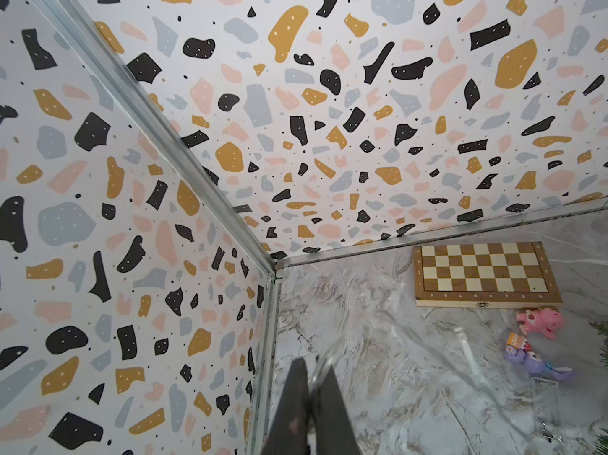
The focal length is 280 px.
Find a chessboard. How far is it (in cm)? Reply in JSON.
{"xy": [486, 275], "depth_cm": 54.6}
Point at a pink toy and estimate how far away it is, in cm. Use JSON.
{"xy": [543, 321], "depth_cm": 47.9}
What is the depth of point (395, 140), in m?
0.518
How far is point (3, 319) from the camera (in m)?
0.292
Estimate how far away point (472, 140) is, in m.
0.519
